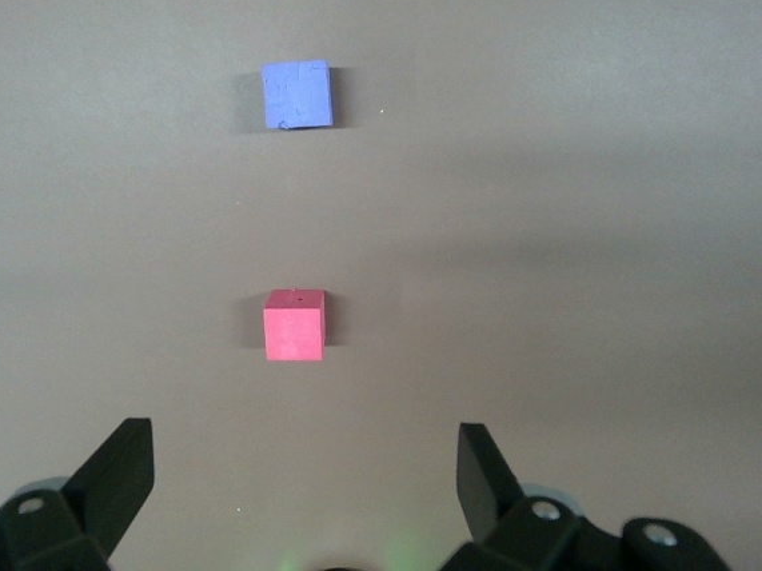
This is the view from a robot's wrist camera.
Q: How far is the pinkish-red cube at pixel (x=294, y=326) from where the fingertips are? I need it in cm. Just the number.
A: 38.2
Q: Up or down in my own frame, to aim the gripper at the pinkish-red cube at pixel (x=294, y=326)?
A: down
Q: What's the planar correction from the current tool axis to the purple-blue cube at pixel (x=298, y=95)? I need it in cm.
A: left: 2.8; up: 18.4
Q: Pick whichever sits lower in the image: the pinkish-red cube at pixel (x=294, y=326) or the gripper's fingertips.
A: the gripper's fingertips
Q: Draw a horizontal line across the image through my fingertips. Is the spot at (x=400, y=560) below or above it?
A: below
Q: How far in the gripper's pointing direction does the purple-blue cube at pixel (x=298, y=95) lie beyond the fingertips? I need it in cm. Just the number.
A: 33.6
